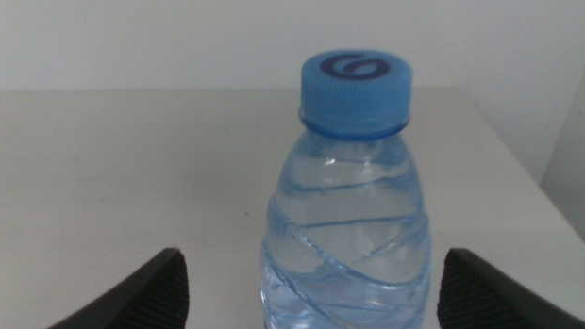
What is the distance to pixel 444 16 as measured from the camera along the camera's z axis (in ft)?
1.523

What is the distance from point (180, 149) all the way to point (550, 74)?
0.430 m

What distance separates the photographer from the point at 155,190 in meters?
0.350

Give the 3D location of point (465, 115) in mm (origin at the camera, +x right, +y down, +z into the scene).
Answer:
(187, -53, 463)

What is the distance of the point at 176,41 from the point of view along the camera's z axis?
468 mm

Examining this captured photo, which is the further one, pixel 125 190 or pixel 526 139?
pixel 526 139

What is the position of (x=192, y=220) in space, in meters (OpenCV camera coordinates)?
(-0.074, 0.042, 0.320)

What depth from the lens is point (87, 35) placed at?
0.460 metres

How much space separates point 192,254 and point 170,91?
27.1cm

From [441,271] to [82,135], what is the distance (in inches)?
13.86

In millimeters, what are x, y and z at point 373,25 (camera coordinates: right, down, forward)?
(88, -151, 467)

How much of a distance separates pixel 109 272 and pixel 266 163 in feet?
0.521

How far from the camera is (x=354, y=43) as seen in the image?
47.7 centimetres

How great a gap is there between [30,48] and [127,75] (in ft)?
0.337

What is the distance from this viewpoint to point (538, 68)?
0.499 m

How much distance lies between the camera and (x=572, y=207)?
1.707 feet

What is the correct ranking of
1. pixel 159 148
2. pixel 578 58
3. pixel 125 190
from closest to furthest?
pixel 125 190
pixel 159 148
pixel 578 58

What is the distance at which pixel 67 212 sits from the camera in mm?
327

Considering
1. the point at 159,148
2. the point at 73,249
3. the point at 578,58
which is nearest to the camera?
the point at 73,249

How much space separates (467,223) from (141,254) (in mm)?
235

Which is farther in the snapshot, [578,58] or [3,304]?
[578,58]

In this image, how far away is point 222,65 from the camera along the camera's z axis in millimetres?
485

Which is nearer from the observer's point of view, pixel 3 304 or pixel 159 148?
pixel 3 304
